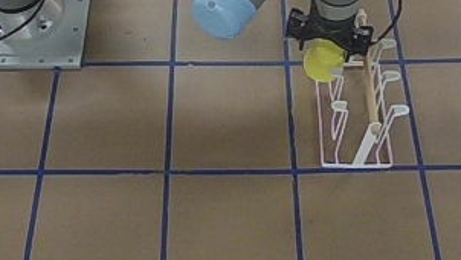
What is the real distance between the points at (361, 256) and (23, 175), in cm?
63.4
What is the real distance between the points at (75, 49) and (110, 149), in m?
0.241
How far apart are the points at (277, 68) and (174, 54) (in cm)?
21.7
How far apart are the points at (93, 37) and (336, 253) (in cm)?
66.5
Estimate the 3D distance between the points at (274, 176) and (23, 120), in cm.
50.6
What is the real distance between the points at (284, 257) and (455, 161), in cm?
37.6
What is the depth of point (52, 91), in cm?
115.2
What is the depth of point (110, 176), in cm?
105.9
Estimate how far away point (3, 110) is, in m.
1.127
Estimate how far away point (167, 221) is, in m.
1.018
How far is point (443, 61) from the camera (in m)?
1.179
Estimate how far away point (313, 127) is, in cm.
110.3
